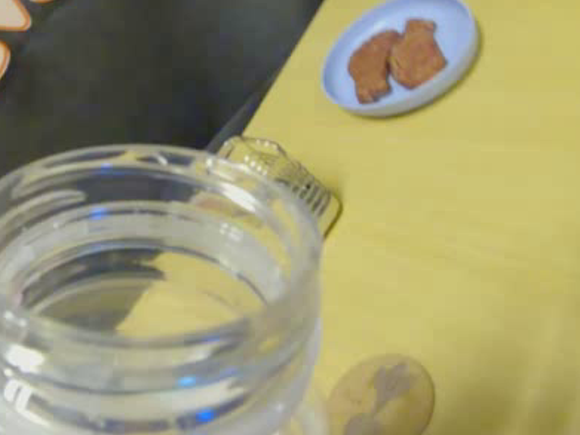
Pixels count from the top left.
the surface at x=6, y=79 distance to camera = 22.3 inches
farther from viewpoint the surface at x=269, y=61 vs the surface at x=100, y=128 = the surface at x=269, y=61
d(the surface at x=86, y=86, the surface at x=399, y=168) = 18.1 inches
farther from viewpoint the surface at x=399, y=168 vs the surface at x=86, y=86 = the surface at x=86, y=86
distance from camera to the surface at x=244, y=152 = 17.5 inches
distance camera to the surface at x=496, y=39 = 18.6 inches
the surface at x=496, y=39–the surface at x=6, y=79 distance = 24.6 inches
